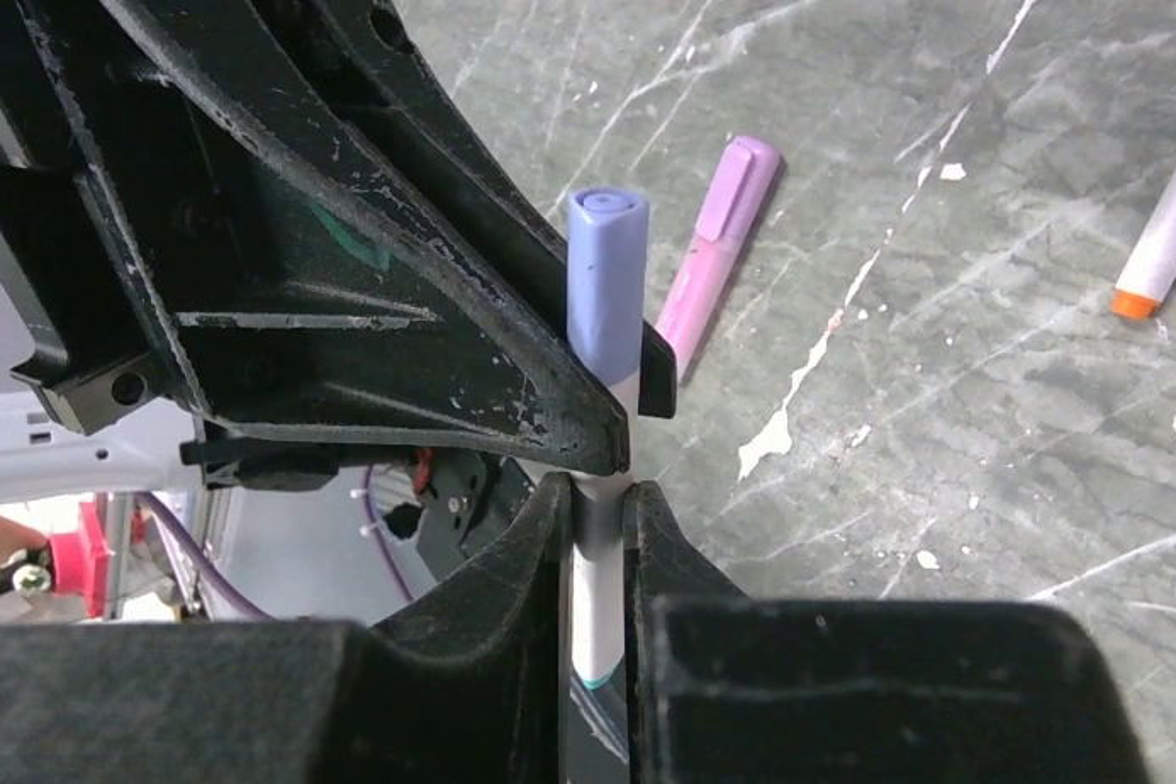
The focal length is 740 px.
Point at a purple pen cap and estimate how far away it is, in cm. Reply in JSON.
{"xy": [747, 168], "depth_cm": 30.3}
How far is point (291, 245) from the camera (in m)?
0.129
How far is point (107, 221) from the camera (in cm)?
12.5
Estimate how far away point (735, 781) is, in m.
0.030
